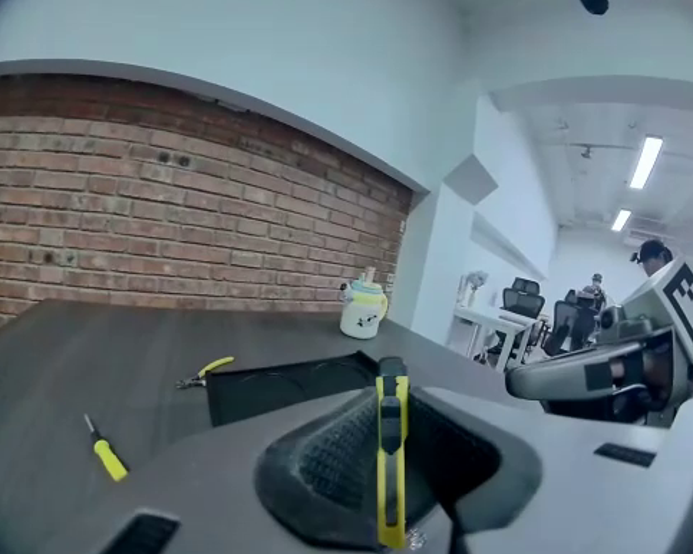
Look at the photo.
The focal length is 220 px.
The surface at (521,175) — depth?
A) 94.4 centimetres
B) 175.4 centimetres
B
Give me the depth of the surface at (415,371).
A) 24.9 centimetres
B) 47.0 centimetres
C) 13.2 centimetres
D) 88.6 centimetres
B
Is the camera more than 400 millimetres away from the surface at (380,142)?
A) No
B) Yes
B
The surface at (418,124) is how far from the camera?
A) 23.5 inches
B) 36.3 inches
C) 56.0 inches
B
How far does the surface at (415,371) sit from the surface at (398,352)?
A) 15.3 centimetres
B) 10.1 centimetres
B
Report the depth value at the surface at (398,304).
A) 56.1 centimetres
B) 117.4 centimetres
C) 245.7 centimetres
B
